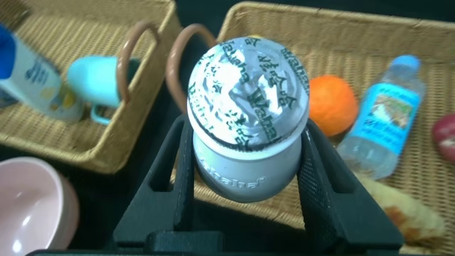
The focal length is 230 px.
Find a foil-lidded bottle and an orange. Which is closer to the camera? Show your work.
Foil-lidded bottle: pixel (249, 91), depth ≈ 6.9 cm
Orange: pixel (334, 104), depth ≈ 26.6 cm
Depths: 6.9 < 26.6
Closer to the camera: foil-lidded bottle
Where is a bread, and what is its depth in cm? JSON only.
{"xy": [419, 223], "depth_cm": 21.0}
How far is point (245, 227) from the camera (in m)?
0.29
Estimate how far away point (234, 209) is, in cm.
29.1
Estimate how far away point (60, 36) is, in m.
0.48
